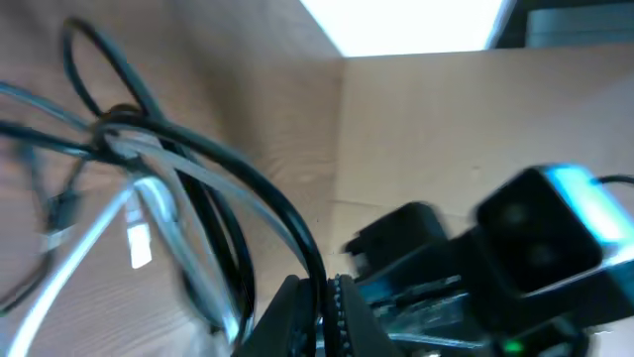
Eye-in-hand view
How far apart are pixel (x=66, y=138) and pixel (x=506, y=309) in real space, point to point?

About 308 mm apart.

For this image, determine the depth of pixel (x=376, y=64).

882 mm.

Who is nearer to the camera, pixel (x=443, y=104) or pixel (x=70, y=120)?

Pixel (x=70, y=120) sits closer.

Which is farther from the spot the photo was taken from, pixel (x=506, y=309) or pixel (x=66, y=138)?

Pixel (x=66, y=138), by depth.

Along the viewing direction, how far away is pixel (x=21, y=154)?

That's 218 mm.

